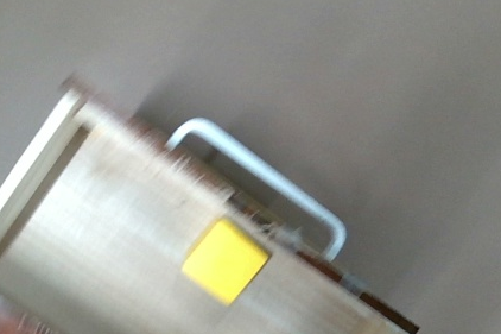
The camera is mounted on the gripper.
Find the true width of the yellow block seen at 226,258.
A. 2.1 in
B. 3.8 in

A

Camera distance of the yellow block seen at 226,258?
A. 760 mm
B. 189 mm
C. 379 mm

C

